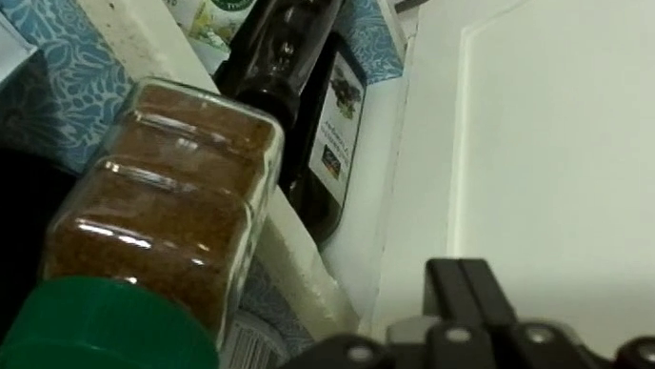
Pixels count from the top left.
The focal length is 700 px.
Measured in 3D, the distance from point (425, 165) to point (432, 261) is 0.271 m.
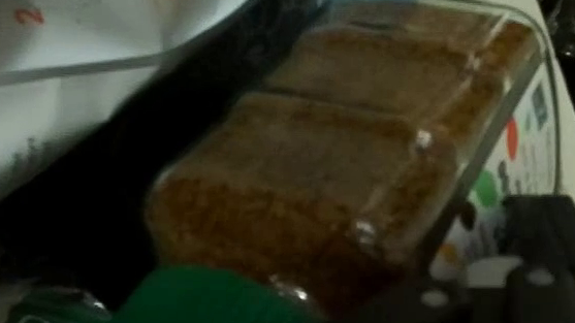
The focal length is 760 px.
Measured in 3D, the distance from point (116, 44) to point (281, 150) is 0.040 m.
